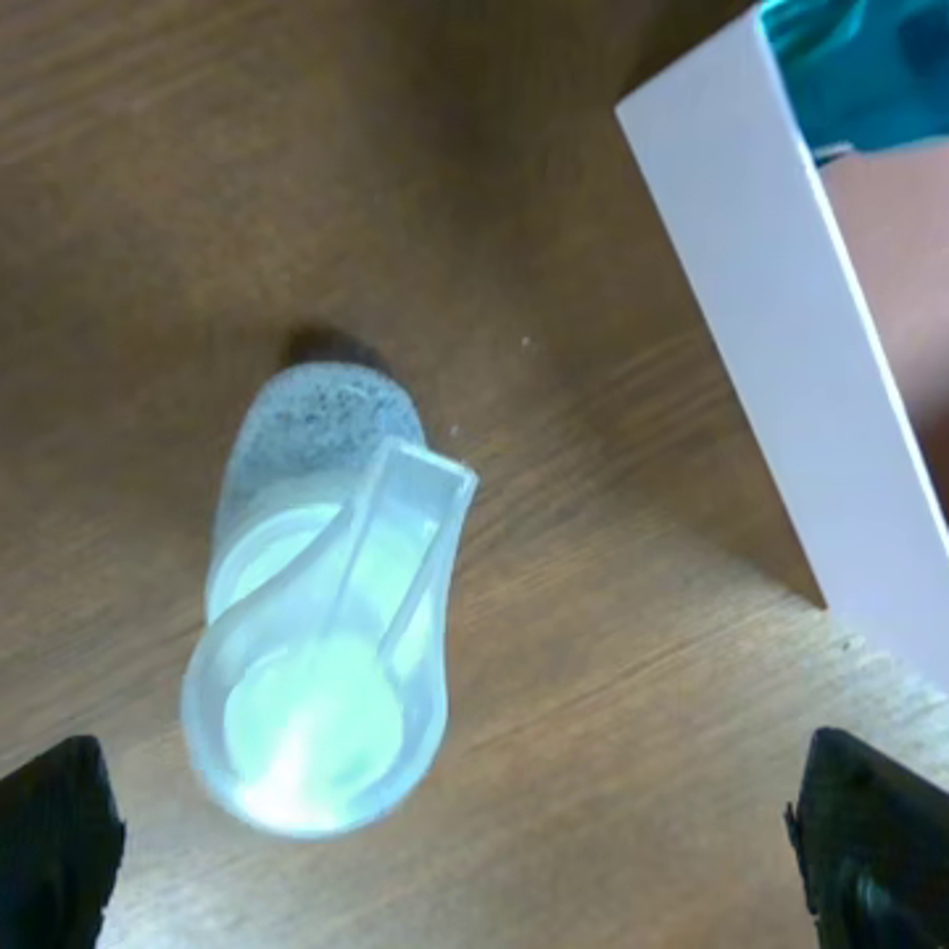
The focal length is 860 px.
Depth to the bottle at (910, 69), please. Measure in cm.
14.5 cm

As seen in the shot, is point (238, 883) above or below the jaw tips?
below

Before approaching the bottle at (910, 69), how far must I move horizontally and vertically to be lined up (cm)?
7.8 cm to the right, then 7.1 cm up

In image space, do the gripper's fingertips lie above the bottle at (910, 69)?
no

